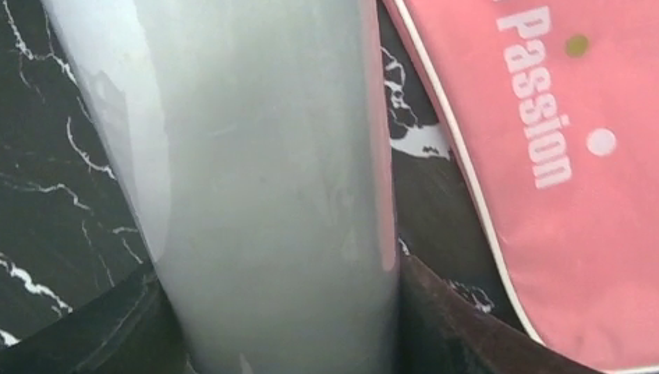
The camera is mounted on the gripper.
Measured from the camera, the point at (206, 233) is 9.9 centimetres away.
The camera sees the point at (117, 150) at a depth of 9.8 centimetres.
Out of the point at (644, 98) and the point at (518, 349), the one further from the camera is the point at (644, 98).
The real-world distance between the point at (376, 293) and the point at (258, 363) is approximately 2.6 centimetres.
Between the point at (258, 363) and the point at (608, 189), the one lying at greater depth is the point at (608, 189).
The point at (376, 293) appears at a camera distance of 11.5 centimetres.
